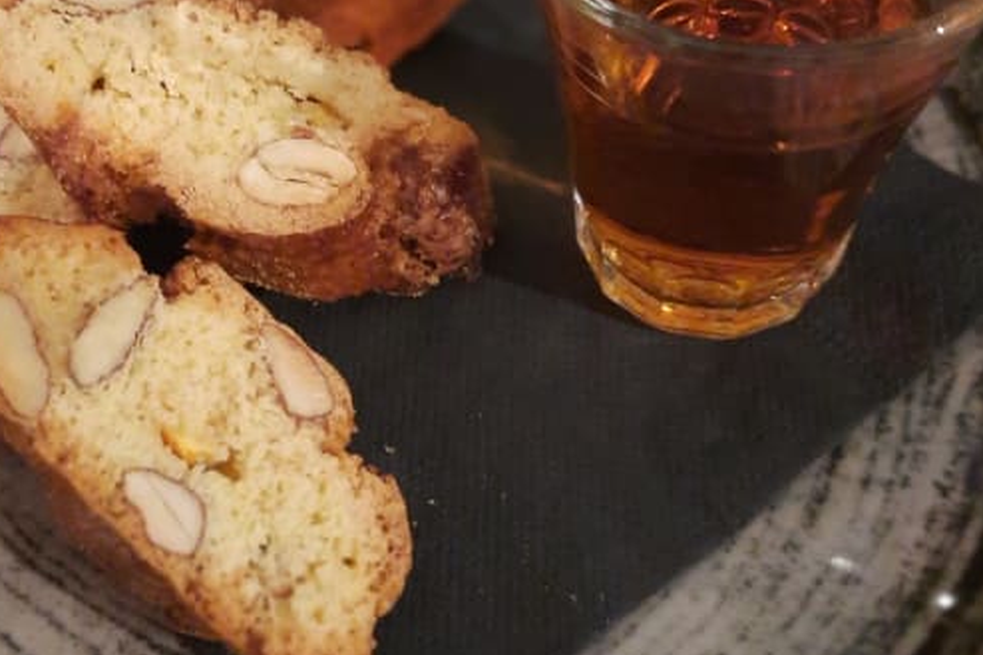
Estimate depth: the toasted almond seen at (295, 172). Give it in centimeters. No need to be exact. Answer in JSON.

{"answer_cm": 33}

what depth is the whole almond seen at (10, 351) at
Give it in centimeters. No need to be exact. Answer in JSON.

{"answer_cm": 31}

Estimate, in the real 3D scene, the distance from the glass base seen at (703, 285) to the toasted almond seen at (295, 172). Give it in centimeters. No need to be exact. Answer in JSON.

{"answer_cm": 6}

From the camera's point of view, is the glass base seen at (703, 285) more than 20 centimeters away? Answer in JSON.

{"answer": true}

